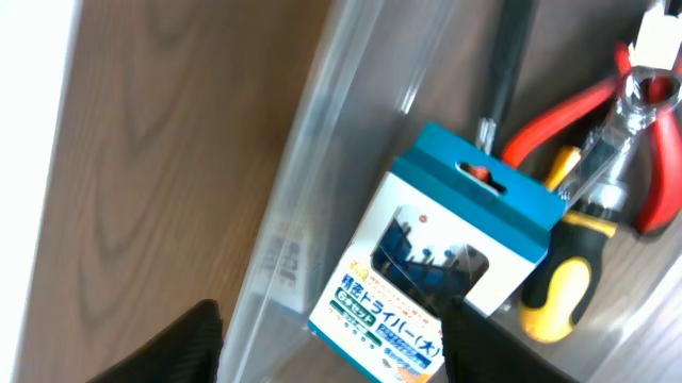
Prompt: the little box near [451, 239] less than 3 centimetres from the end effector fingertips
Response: no

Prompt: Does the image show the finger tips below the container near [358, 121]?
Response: yes

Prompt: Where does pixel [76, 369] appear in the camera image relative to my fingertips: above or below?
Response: below

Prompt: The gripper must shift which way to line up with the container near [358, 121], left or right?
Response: right

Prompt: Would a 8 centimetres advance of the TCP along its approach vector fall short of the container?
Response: yes

